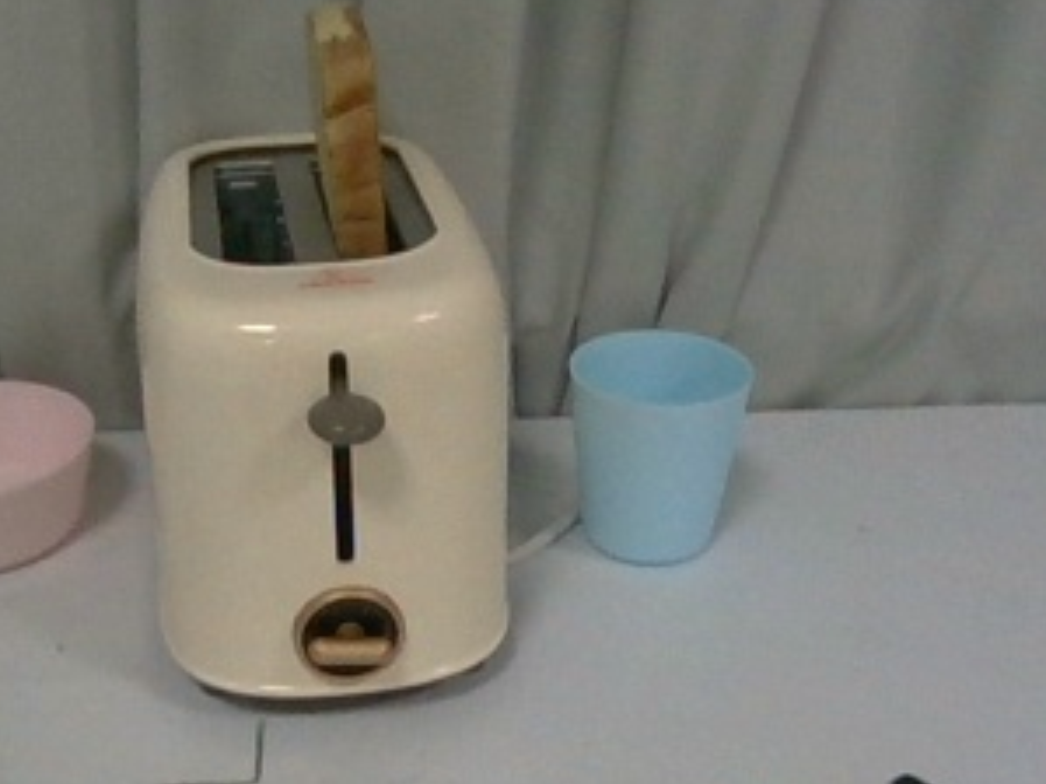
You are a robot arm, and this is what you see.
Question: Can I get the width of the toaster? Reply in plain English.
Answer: Approximately 126 millimeters.

